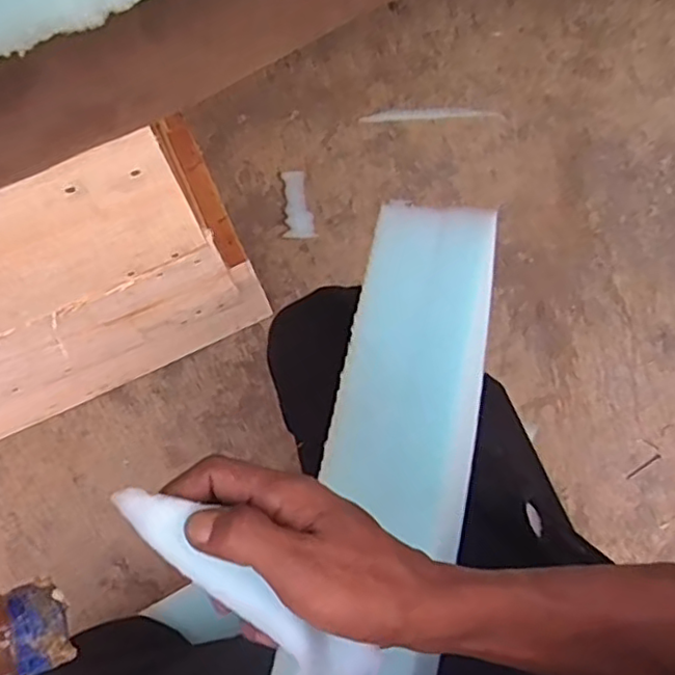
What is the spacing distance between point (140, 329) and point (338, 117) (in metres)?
0.46

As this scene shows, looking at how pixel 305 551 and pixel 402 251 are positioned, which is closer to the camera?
pixel 305 551

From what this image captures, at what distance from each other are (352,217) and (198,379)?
28.9 centimetres

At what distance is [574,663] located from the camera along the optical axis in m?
0.33

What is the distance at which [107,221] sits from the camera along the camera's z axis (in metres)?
0.44

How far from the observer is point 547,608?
1.046ft

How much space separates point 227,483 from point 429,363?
226 mm

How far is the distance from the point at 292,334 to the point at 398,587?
36.1 centimetres

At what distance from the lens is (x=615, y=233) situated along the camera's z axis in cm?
86.0

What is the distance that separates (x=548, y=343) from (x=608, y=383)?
86 millimetres

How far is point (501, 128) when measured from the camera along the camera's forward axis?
0.90 m

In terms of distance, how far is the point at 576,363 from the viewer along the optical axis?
817 millimetres

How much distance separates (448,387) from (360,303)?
0.09 metres

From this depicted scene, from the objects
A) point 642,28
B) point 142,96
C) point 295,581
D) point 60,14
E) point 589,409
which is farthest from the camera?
point 642,28

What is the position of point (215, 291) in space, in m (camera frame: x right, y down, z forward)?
(-0.115, -0.044, 0.619)

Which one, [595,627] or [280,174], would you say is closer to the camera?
[595,627]

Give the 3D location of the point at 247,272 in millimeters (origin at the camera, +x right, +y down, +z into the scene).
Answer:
(-94, -68, 686)

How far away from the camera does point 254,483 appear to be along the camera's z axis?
317mm

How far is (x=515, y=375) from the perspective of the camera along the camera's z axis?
81.9 centimetres

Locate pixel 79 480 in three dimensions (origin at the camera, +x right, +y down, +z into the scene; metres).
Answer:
(-0.308, 0.170, 0.782)

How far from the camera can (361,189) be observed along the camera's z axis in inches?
34.68

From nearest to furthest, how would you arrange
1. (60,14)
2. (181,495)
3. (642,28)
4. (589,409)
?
(60,14)
(181,495)
(589,409)
(642,28)
